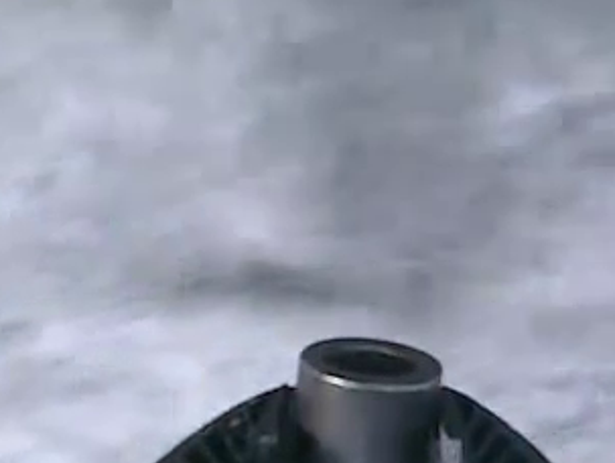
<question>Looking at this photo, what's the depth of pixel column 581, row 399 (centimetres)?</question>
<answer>Its depth is about 15.8 cm.</answer>
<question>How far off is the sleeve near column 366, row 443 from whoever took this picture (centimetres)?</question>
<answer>The camera is 10.8 cm from the sleeve near column 366, row 443.</answer>
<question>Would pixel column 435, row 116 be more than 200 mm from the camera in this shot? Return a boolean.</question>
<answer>false</answer>
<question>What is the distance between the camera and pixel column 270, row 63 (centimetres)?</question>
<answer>I'd estimate 12.2 cm.</answer>
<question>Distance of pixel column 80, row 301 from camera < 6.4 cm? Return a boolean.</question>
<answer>false</answer>
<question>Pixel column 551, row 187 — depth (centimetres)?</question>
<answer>The camera is 13.3 cm from pixel column 551, row 187.</answer>
